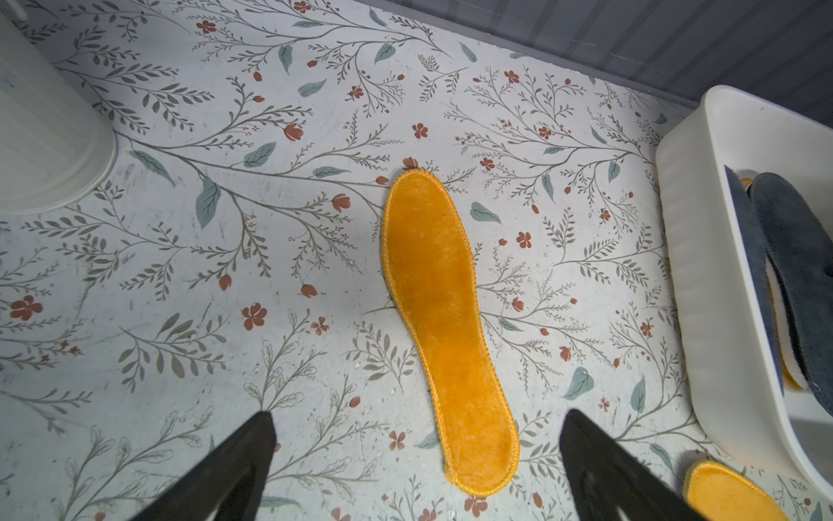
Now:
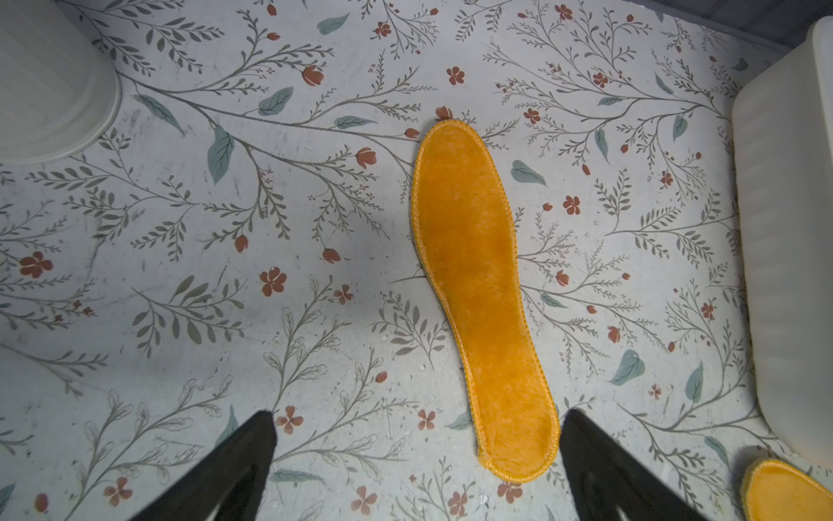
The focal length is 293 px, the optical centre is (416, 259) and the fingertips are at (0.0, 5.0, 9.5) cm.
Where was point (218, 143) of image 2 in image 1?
[206, 192]
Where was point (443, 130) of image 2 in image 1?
[409, 178]
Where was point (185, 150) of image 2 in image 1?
[175, 198]
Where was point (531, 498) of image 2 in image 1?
[495, 510]
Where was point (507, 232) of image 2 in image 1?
[467, 265]
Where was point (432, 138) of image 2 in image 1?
[399, 185]
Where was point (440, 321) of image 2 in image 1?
[409, 348]
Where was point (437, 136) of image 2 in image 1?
[403, 183]
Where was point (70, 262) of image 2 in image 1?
[59, 304]
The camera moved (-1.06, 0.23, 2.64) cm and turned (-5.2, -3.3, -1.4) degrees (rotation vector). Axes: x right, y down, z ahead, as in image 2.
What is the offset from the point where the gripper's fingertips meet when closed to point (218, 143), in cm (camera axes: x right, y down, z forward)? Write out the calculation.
Same point in image 1: (206, 192)
Lens distortion: small, but non-square pixels can throw off triangulation
Depth ≈ 20.2 cm
Right of the camera ≈ -13.7 cm
Down from the camera ≈ -7.6 cm
Offset = (right, down, depth) - fingertips = (-13.7, -7.6, 20.2) - (0.0, 5.0, 9.5) = (-13.7, -12.6, 10.7) cm
Would closing now pinch that exact spot? no
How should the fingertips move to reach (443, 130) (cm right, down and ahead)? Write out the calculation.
Same point in image 1: (409, 178)
Lens distortion: small, but non-square pixels can throw off triangulation
Depth ≈ 22.9 cm
Right of the camera ≈ 2.1 cm
Down from the camera ≈ -9.5 cm
Offset = (right, down, depth) - fingertips = (2.1, -9.5, 22.9) - (0.0, 5.0, 9.5) = (2.1, -14.5, 13.4) cm
Would closing now pinch that exact spot? no
